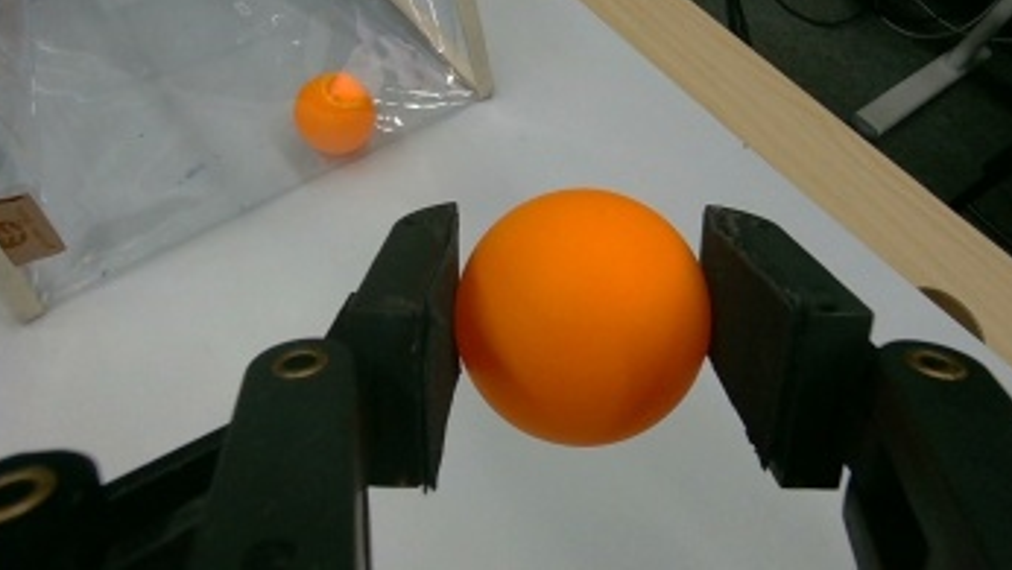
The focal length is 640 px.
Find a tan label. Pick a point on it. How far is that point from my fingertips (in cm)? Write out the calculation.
Where the fingertips would meet: pixel (578, 255), depth ≈ 11.2 cm
Tan label: pixel (16, 229), depth ≈ 24.0 cm
Ahead = object depth − fingertip depth = 24.0 − 11.2 = 12.8 cm
Right of the fingertips ≈ -20.4 cm
Down from the fingertips ≈ -0.2 cm
Straight-line distance = √(ahead² + right² + down²) = √(12.8² + (-20.4)² + (-0.2)²) = 24.1 cm
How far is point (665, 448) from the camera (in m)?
0.274
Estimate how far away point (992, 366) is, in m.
0.313
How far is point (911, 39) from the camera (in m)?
1.547
